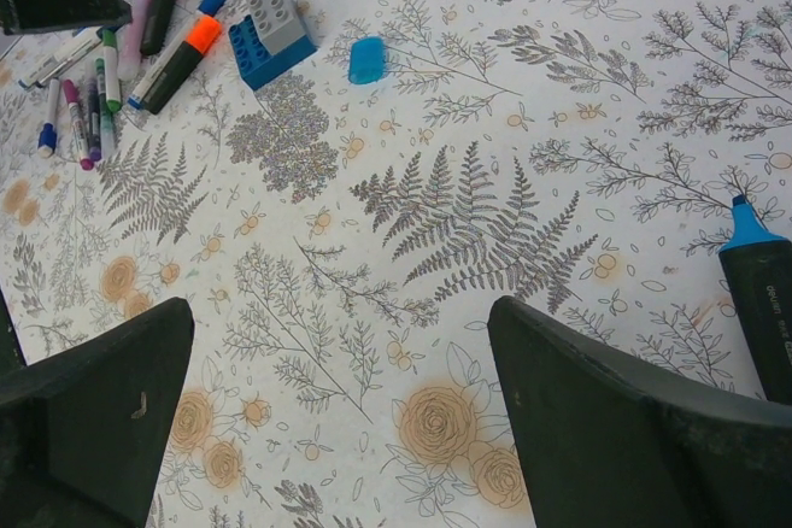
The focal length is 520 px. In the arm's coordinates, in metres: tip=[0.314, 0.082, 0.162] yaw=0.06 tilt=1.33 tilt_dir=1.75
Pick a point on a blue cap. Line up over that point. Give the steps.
Blue cap: pixel (751, 233)
Where the gripper would land: (468, 389)
Offset right in the picture ~ 0.140 m
Offset up in the picture ~ 0.058 m
Picture right, in the arm's axes = (cos(yaw), sin(yaw)) = (cos(0.06), sin(0.06)) = (0.998, 0.060)
Picture up, in the arm's axes = (-sin(yaw), cos(yaw)) = (-0.060, 0.998)
Move = offset right * picture right + offset up * picture up = 0.140 * (0.998, 0.060) + 0.058 * (-0.060, 0.998) = (0.136, 0.066) m
Goal = tip + move = (0.314, 0.082) + (0.136, 0.066) = (0.450, 0.148) m
Length of the move = sqrt(0.136**2 + 0.066**2) = 0.151 m
Lined up already (within 0.02 m)? 0.151 >= 0.02, so no
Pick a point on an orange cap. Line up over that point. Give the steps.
Orange cap: pixel (204, 33)
Where the gripper would land: (468, 389)
Offset right in the picture ~ -0.208 m
Offset up in the picture ~ 0.335 m
Picture right, in the arm's axes = (cos(yaw), sin(yaw)) = (cos(0.06), sin(0.06)) = (0.998, 0.060)
Picture up, in the arm's axes = (-sin(yaw), cos(yaw)) = (-0.060, 0.998)
Move = offset right * picture right + offset up * picture up = -0.208 * (0.998, 0.060) + 0.335 * (-0.060, 0.998) = (-0.228, 0.322) m
Goal = tip + move = (0.314, 0.082) + (-0.228, 0.322) = (0.086, 0.404) m
Length of the move = sqrt((-0.228)**2 + 0.322**2) = 0.395 m
Lined up already (within 0.02 m)? 0.395 >= 0.02, so no
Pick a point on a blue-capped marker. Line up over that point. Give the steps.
Blue-capped marker: pixel (768, 289)
Where the gripper would land: (468, 389)
Offset right in the picture ~ 0.138 m
Offset up in the picture ~ 0.030 m
Picture right, in the arm's axes = (cos(yaw), sin(yaw)) = (cos(0.06), sin(0.06)) = (0.998, 0.060)
Picture up, in the arm's axes = (-sin(yaw), cos(yaw)) = (-0.060, 0.998)
Move = offset right * picture right + offset up * picture up = 0.138 * (0.998, 0.060) + 0.030 * (-0.060, 0.998) = (0.136, 0.038) m
Goal = tip + move = (0.314, 0.082) + (0.136, 0.038) = (0.450, 0.120) m
Length of the move = sqrt(0.136**2 + 0.038**2) = 0.141 m
Lined up already (within 0.02 m)? 0.141 >= 0.02, so no
